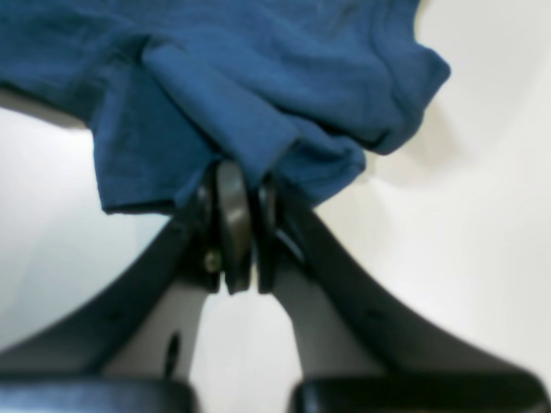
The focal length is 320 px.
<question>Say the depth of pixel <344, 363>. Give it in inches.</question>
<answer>2.4</answer>
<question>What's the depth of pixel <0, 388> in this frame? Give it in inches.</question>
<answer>1.4</answer>
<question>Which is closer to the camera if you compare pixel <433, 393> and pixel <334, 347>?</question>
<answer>pixel <433, 393></answer>
